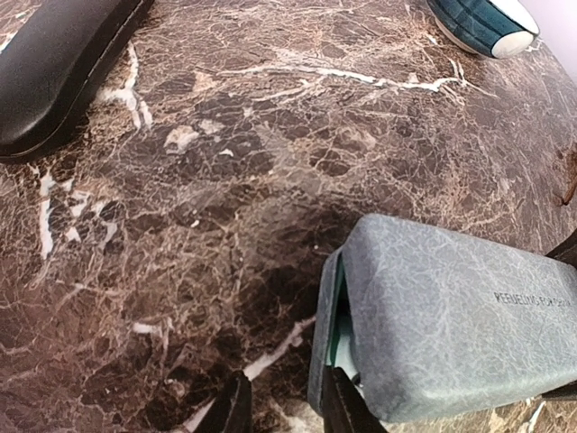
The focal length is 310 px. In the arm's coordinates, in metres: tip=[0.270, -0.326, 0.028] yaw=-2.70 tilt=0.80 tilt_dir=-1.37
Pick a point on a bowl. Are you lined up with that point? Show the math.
Bowl: at (496, 29)
Going straight down, the gripper lands at: (277, 374)
Offset right in the picture: about 0.163 m
Offset up in the picture: about 0.211 m
Picture right, in the arm's axes = (cos(yaw), sin(yaw)) = (cos(-2.70), sin(-2.70)) = (-0.904, -0.427)
Picture up, in the arm's axes = (-sin(yaw), cos(yaw)) = (0.427, -0.904)
Move = offset right * picture right + offset up * picture up = 0.163 * (-0.904, -0.427) + 0.211 * (0.427, -0.904) = (-0.057, -0.260) m
Goal = tip + move = (0.270, -0.326) + (-0.057, -0.260) = (0.213, -0.586) m
Distance to move = sqrt((-0.057)^2 + (-0.260)^2) = 0.266 m
Lined up (within 0.02 m)? 0.266 >= 0.02, so no
